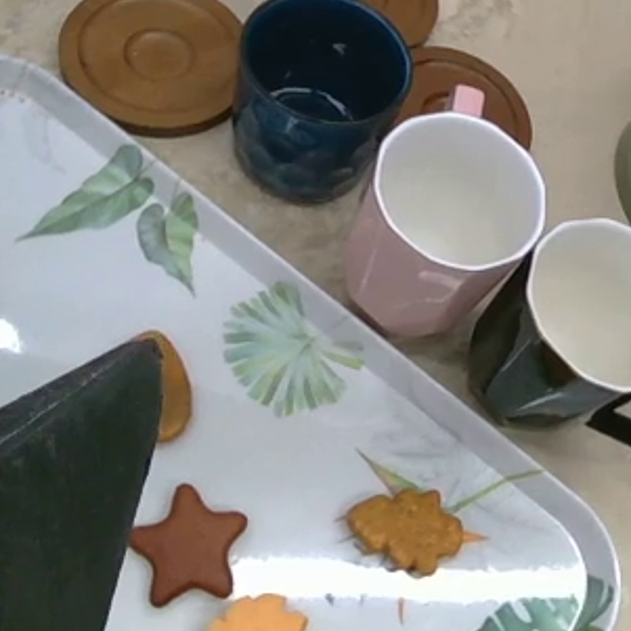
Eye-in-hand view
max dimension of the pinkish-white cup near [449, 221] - 110 millimetres
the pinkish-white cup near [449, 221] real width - 77 millimetres
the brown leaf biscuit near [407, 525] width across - 38 millimetres
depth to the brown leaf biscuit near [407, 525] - 385 millimetres
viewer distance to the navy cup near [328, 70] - 463 millimetres
